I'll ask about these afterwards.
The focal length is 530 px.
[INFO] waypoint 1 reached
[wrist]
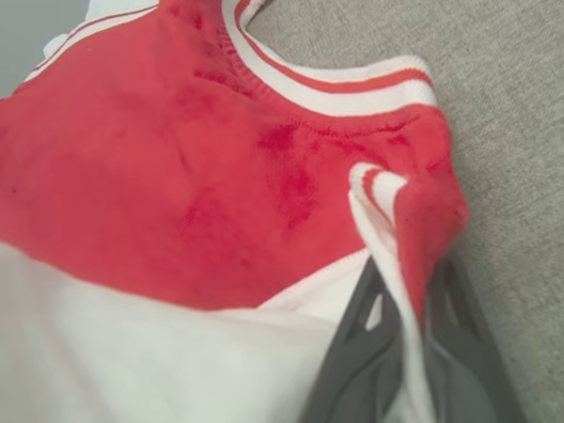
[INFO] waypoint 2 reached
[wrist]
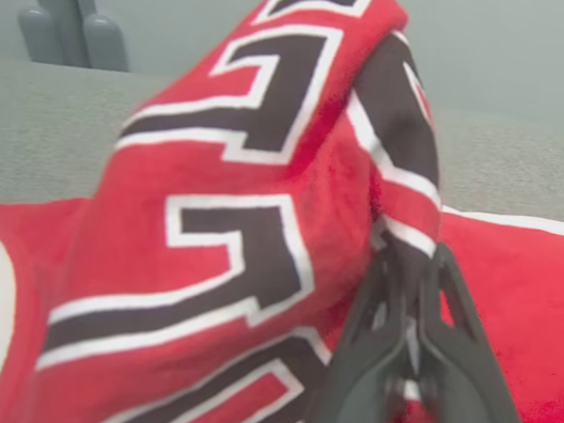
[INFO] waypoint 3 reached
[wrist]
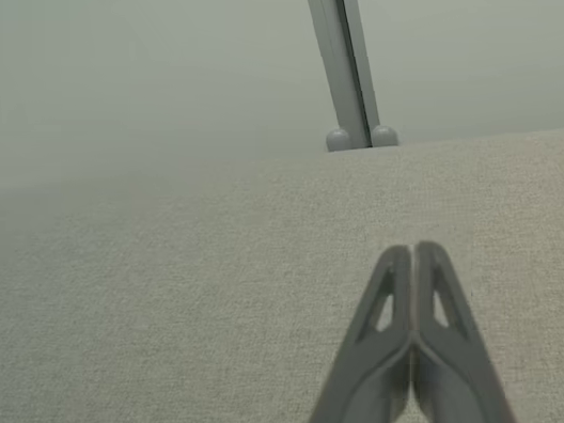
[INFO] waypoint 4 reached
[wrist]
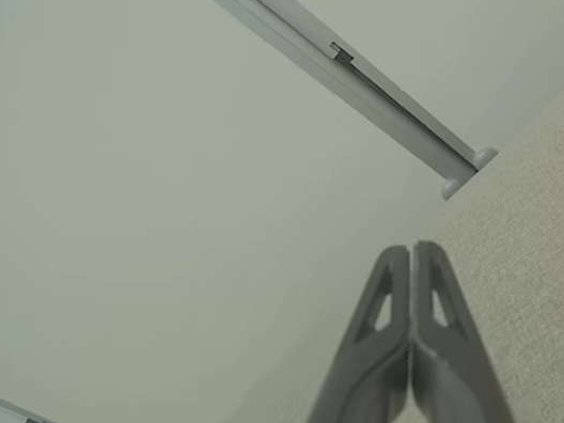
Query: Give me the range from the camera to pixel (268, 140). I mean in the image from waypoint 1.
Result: 15.1 centimeters.
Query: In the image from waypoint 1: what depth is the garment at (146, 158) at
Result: 18.2 centimeters.
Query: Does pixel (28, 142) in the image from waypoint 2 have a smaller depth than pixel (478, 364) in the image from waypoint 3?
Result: No.
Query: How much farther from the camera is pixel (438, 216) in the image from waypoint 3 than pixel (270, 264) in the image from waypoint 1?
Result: 21.6 centimeters.
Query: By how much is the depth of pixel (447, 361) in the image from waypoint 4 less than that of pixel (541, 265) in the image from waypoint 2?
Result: 13.4 centimeters.
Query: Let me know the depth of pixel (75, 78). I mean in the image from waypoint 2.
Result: 35.7 centimeters.
